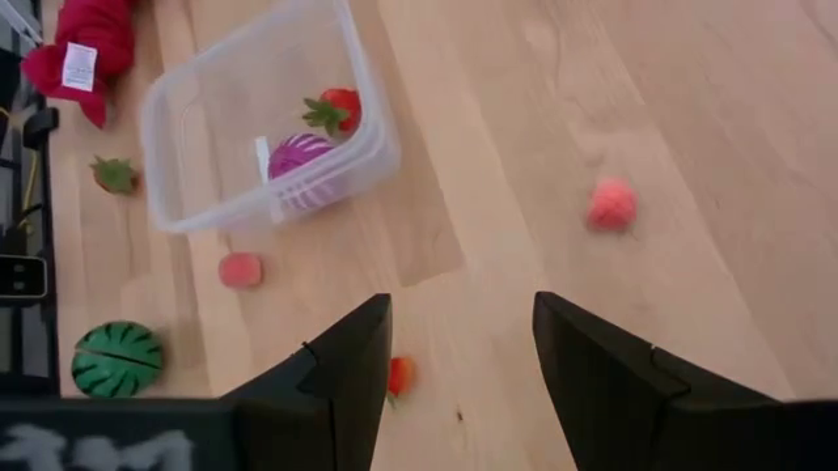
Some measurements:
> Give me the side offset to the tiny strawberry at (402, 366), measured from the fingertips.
left: 2 cm
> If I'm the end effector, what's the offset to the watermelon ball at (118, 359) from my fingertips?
left: 25 cm, down: 15 cm, forward: 18 cm
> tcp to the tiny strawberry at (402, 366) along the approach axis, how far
14 cm
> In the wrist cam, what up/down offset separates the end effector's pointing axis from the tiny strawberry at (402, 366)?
down: 13 cm
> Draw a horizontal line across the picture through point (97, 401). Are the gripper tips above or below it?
above
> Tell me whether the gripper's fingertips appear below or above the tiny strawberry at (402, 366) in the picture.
above
